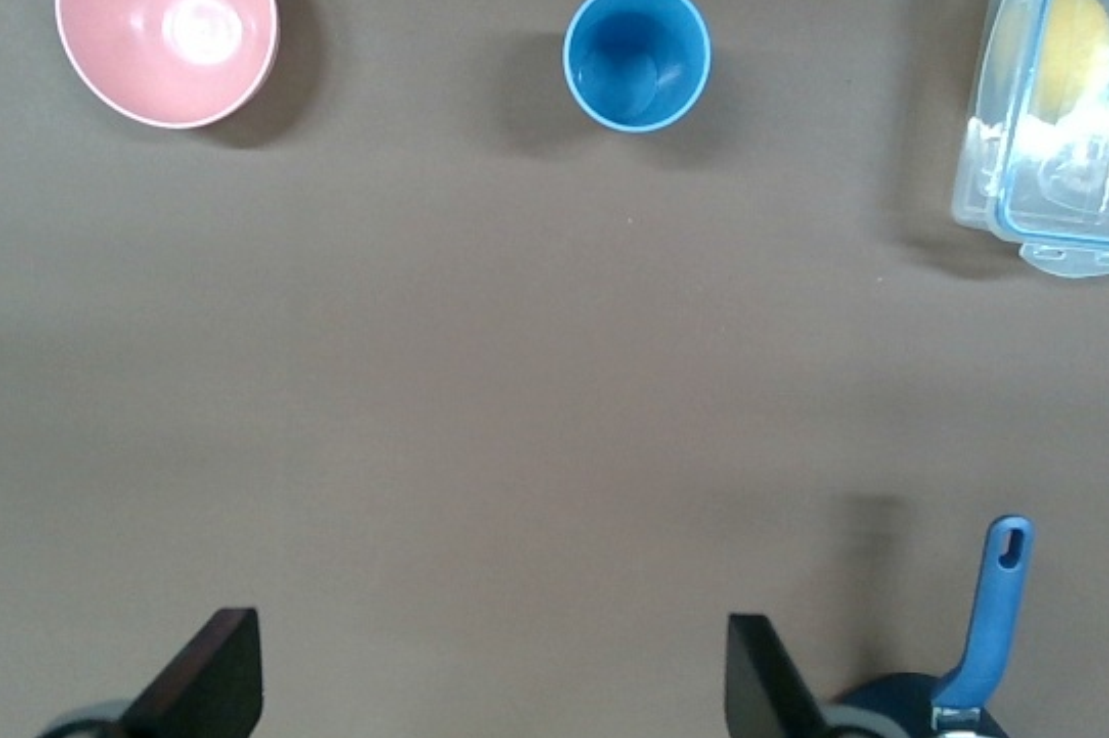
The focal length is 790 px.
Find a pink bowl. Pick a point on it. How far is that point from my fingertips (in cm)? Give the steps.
Where the fingertips would meet: at (501, 630), depth ≈ 16.4 cm
Pink bowl: at (168, 27), depth ≈ 52.7 cm
Forward = object depth − fingertip depth = 52.7 − 16.4 = 36.3 cm
Right of the fingertips ≈ -24.7 cm
Down from the fingertips ≈ -27.2 cm
Distance = √(forward² + right² + down²) = √(36.3² + (-24.7)² + (-27.2)²) = 51.6 cm
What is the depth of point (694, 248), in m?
0.571
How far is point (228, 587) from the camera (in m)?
0.617
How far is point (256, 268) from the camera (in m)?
0.570
